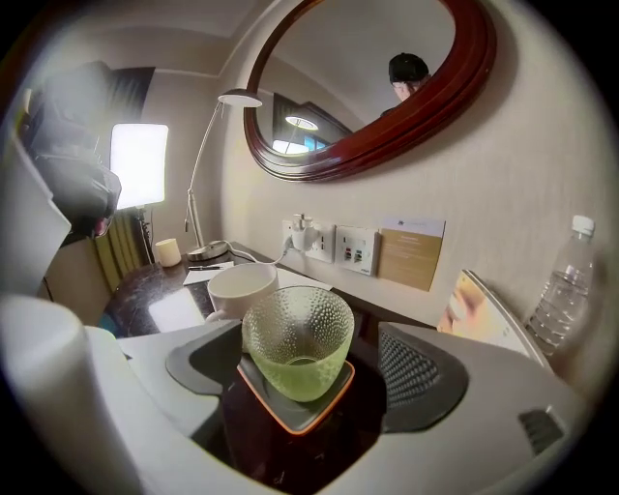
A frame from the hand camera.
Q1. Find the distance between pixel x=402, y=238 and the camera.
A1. 9 in

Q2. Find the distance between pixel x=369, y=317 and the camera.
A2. 9 in

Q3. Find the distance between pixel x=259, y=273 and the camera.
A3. 7 in

